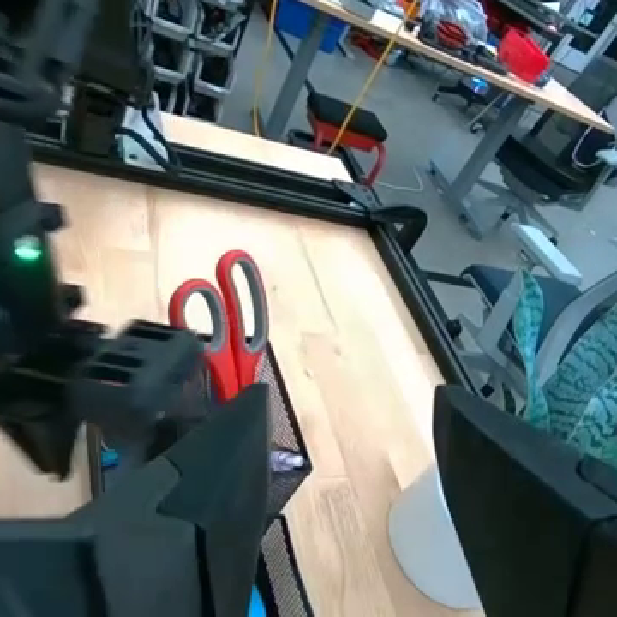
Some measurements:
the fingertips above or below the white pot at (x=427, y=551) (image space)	above
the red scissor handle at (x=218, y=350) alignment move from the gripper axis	left 5.7 cm, down 8.2 cm
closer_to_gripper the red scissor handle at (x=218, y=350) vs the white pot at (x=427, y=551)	the red scissor handle
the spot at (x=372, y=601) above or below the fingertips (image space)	below
